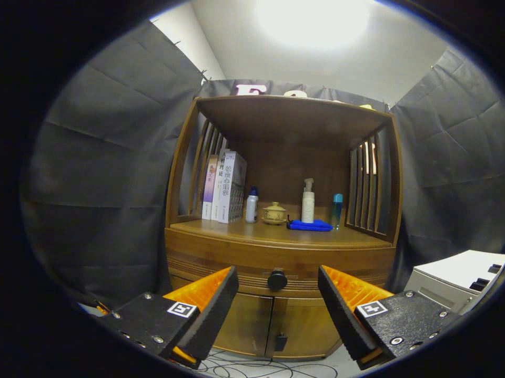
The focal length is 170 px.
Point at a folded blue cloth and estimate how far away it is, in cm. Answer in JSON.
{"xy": [310, 226], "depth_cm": 53.7}
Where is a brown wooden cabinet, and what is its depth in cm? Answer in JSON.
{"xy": [231, 252], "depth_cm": 32.9}
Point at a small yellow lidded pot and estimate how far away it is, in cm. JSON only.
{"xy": [274, 213], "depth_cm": 58.0}
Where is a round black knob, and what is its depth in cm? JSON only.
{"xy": [277, 279], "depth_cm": 28.5}
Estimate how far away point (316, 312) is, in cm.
31.3
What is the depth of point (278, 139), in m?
0.67
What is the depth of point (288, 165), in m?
0.72
